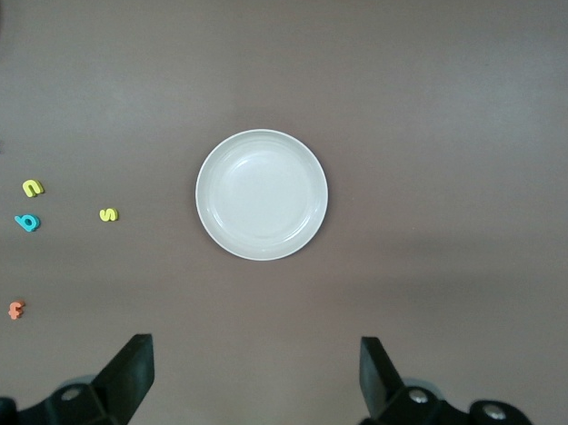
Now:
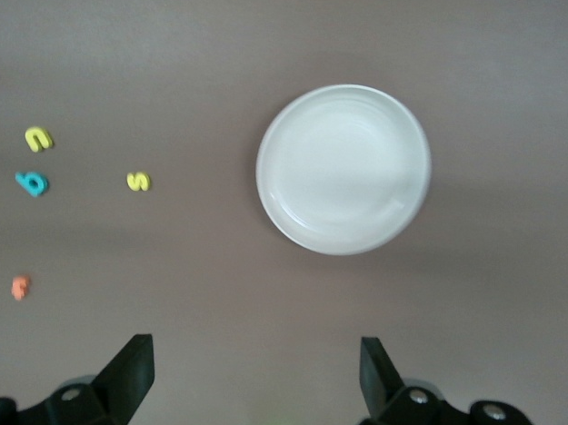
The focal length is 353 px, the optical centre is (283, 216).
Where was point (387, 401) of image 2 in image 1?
on the gripper
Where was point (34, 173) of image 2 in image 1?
[29, 214]
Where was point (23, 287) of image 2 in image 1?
[18, 309]
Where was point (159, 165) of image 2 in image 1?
[124, 201]
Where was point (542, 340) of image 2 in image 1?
[456, 325]
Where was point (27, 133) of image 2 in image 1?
[24, 183]
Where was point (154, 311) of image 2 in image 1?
[126, 323]
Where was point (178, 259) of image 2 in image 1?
[143, 276]
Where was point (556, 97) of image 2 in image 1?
[418, 126]
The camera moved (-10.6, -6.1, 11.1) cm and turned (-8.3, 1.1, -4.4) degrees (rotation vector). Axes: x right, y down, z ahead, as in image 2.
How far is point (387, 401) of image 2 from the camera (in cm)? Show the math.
Match in image 1: it moves with the camera, so can't triangulate
Estimated depth ~ 11.2 cm
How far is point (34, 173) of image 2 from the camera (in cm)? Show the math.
Match in image 1: (29, 214)
Lens distortion: small
Corrected for the turn = (29, 214) rotated by (8.3, -1.1, 4.4) degrees = (17, 142)
Disparity in y = 142 - 173 = -31 px
Pixels from centre = 142 - 216 = -74 px
Depth = (focal length * move down - pixels from centre * move ahead) / disparity = (353 * (-6.1) - (-74) * 11.1) / (-31) = (-2153.3 - (-821.4)) / (-31) = -1331.9 / (-31) = 43.0 cm
